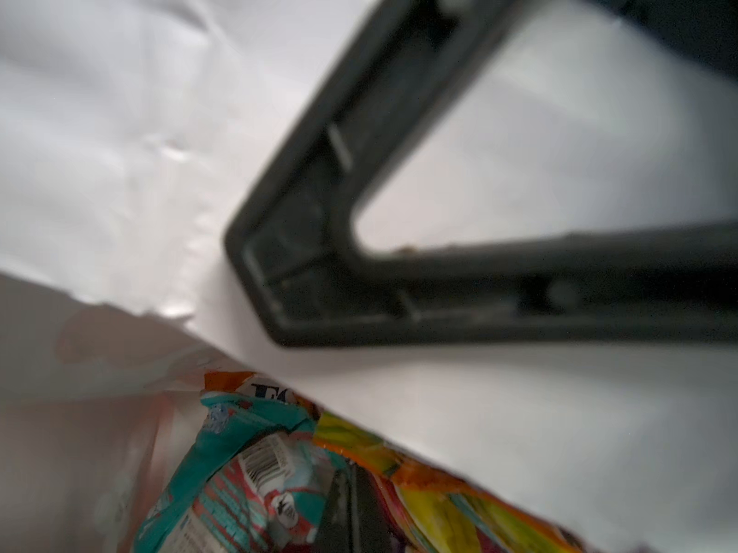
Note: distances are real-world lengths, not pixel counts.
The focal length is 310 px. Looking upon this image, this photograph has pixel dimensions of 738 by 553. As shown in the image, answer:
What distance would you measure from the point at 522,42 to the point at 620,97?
14 millimetres

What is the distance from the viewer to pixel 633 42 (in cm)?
4.5

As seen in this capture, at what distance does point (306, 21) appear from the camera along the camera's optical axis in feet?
0.14

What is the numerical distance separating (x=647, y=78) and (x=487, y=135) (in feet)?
0.07

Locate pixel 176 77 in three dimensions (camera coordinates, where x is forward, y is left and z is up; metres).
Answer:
(0.041, 0.026, 0.024)

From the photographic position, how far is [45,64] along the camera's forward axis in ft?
0.13

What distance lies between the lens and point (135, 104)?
0.04 meters

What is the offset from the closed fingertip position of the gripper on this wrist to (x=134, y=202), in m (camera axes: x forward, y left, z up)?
(-0.047, 0.026, 0.068)

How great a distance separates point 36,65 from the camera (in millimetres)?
39

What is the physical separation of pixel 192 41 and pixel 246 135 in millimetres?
12

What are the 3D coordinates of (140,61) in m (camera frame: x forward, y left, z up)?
(0.040, 0.030, 0.026)

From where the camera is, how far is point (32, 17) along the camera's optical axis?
0.125 feet

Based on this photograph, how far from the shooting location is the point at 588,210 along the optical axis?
0.152ft

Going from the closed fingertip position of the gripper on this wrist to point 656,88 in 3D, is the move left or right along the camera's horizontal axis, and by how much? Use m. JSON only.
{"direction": "right", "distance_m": 0.044}

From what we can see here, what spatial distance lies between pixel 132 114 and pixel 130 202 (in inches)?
0.42

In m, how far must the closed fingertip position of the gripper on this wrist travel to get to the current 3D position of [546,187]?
0.09

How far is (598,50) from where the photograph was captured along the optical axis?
0.146 ft

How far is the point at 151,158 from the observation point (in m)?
0.04

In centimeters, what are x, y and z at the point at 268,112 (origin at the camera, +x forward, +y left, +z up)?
(4.4, 1.4, 2.1)

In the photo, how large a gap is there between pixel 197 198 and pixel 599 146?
57 mm
